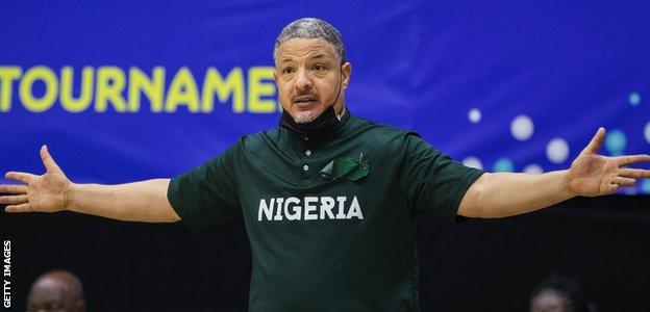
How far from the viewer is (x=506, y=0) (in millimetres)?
9187

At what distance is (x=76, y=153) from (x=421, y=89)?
1.63 metres

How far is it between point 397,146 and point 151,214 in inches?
41.5

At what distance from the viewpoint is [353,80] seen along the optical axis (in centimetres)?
930

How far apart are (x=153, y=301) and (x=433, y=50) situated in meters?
2.36

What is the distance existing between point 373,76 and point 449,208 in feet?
10.1

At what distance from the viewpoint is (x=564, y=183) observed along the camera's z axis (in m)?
5.84

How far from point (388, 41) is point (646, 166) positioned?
1.27 meters

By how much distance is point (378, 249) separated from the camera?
6.23m

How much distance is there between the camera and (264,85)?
9.47 metres

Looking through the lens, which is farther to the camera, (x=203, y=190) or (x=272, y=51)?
(x=272, y=51)

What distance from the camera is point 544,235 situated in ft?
32.7

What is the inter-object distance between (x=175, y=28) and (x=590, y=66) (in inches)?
75.6

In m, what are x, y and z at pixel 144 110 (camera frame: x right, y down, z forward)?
(-0.82, -0.21, 9.65)

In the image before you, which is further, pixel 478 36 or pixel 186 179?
pixel 478 36

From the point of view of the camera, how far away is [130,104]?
9.66 metres

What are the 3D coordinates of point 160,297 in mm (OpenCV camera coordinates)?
(-823, 713, 10695)

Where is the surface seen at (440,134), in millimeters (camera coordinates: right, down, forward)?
(492, -91, 9109)

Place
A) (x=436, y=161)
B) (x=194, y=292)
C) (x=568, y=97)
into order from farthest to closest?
1. (x=194, y=292)
2. (x=568, y=97)
3. (x=436, y=161)

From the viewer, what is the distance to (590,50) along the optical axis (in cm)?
905

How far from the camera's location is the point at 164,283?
1071 centimetres

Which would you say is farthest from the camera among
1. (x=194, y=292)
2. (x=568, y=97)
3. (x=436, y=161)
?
(x=194, y=292)

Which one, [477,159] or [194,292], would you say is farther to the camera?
[194,292]
